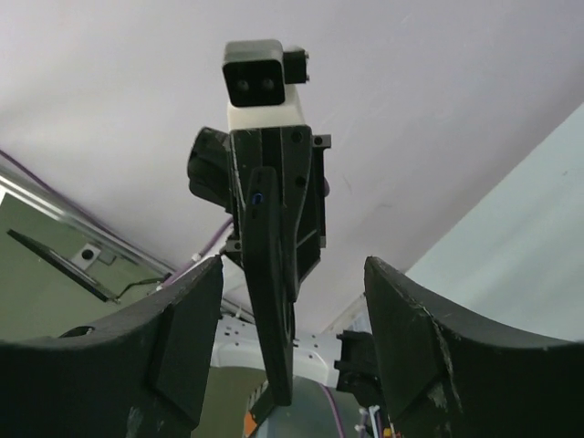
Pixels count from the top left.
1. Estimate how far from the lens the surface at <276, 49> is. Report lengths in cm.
25.2 cm
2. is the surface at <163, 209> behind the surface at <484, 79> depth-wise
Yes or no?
yes
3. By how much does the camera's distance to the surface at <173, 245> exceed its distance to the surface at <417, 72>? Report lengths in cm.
16.3 cm
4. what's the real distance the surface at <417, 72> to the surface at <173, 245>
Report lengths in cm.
61.5 cm
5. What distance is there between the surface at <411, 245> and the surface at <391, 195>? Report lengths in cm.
13.5 cm
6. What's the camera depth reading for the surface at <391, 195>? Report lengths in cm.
75.1 cm
